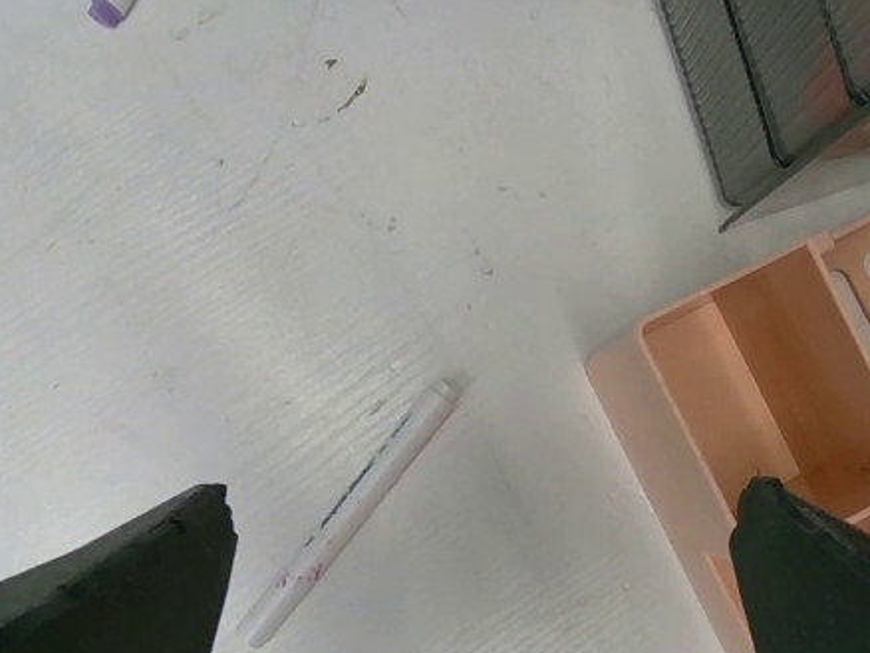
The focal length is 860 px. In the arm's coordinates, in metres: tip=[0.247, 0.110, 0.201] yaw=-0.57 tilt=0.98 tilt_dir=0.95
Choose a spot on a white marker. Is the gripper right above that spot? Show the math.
White marker: pixel (298, 578)
Going straight down, the gripper lands at: (452, 494)
Gap right in the image ≈ -0.058 m
Gap up in the image ≈ -0.031 m
Image right, in the arm's axes = (cos(yaw), sin(yaw)) = (cos(-0.57), sin(-0.57)) = (0.842, -0.540)
Image up, in the arm's axes = (-sin(yaw), cos(yaw)) = (0.540, 0.842)
Move = gap right × image right + gap up × image up = -0.058 × (0.842, -0.540) + (-0.031) × (0.540, 0.842) = (-0.066, 0.005) m
New position = tip + move = (0.247, 0.110) + (-0.066, 0.005) = (0.181, 0.115) m
Length of the move = √((-0.066)² + 0.005²) = 0.066 m
Lined up (within 0.02 m)? 0.066 ≥ 0.02, so no
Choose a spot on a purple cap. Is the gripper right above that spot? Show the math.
Purple cap: pixel (106, 12)
Going straight down, the gripper lands at: (452, 494)
Gap right in the image ≈ -0.138 m
Gap up in the image ≈ 0.192 m
Image right, in the arm's axes = (cos(yaw), sin(yaw)) = (cos(-0.57), sin(-0.57)) = (0.842, -0.540)
Image up, in the arm's axes = (-sin(yaw), cos(yaw)) = (0.540, 0.842)
Move = gap right × image right + gap up × image up = -0.138 × (0.842, -0.540) + 0.192 × (0.540, 0.842) = (-0.013, 0.236) m
New position = tip + move = (0.247, 0.110) + (-0.013, 0.236) = (0.234, 0.346) m
Length of the move = √((-0.013)² + 0.236²) = 0.236 m
Lined up (within 0.02 m)? 0.236 ≥ 0.02, so no
